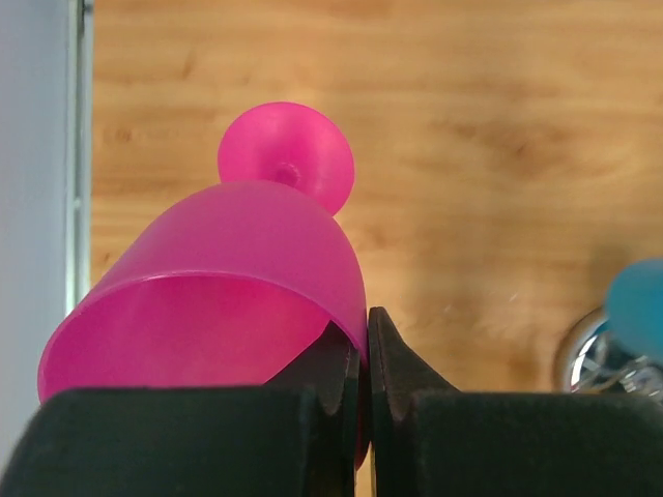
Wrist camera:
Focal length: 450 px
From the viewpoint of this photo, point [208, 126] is 17.7 in away.
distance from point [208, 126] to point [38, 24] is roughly 7.8 in
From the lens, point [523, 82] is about 16.2 in away.
